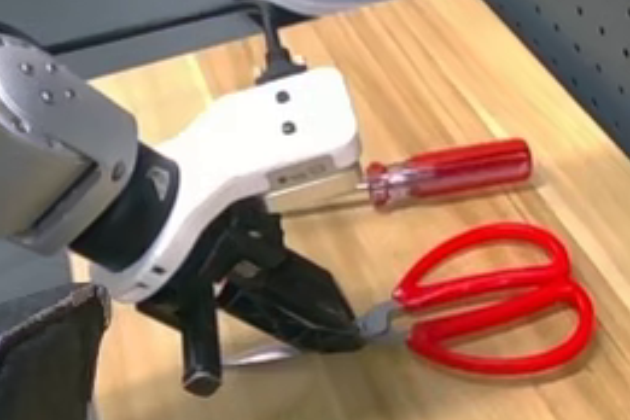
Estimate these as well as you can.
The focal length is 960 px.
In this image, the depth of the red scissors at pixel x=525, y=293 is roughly 0.432 m.
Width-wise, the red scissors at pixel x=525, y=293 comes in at 0.086 m.
